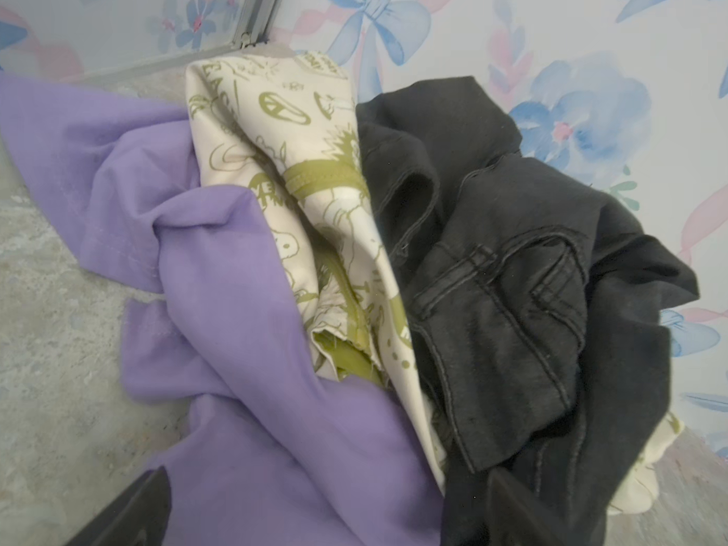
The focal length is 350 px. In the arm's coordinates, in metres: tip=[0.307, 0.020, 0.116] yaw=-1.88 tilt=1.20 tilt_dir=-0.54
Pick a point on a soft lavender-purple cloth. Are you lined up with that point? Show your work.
Soft lavender-purple cloth: pixel (297, 470)
Going straight down, the gripper lands at: (230, 522)
Error right in the image ≈ 0.029 m
Error up in the image ≈ 0.022 m
Image right, in the arm's axes = (cos(yaw), sin(yaw)) = (cos(-1.88), sin(-1.88)) = (-0.304, -0.953)
Image up, in the arm's axes = (-sin(yaw), cos(yaw)) = (0.953, -0.304)
Move = error right × image right + error up × image up = 0.029 × (-0.304, -0.953) + 0.022 × (0.953, -0.304) = (0.012, -0.034) m
Goal = tip + move = (0.307, 0.020) + (0.012, -0.034) = (0.319, -0.014) m
Distance to move = √(0.012² + (-0.034)²) = 0.036 m
Lined up (within 0.02 m)? 0.036 ≥ 0.02, so no
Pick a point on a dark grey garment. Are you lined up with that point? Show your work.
Dark grey garment: pixel (537, 280)
Going straight down, the gripper lands at: (230, 522)
Error right in the image ≈ 0.103 m
Error up in the image ≈ 0.089 m
Image right, in the arm's axes = (cos(yaw), sin(yaw)) = (cos(-1.88), sin(-1.88)) = (-0.304, -0.953)
Image up, in the arm's axes = (-sin(yaw), cos(yaw)) = (0.953, -0.304)
Move = error right × image right + error up × image up = 0.103 × (-0.304, -0.953) + 0.089 × (0.953, -0.304) = (0.054, -0.125) m
Goal = tip + move = (0.307, 0.020) + (0.054, -0.125) = (0.361, -0.105) m
Distance to move = √(0.054² + (-0.125)²) = 0.136 m
Lined up (within 0.02 m)? 0.136 ≥ 0.02, so no
